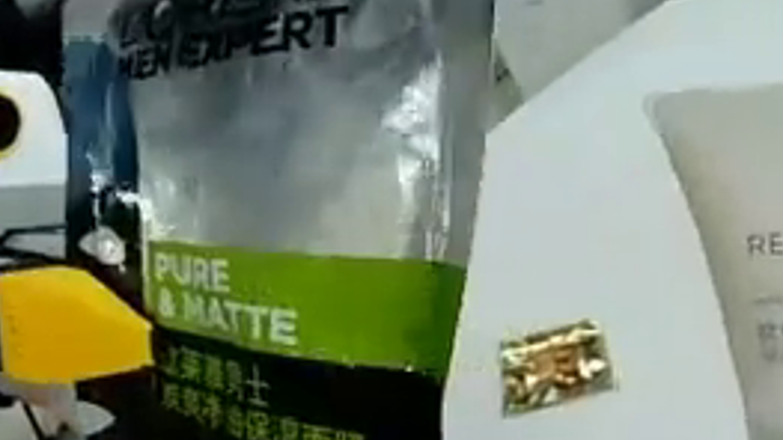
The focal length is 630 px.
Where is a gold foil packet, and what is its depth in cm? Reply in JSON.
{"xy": [546, 367], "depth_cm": 34.5}
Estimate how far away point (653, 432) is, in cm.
26.7
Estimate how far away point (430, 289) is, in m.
0.095
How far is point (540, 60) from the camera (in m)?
2.759
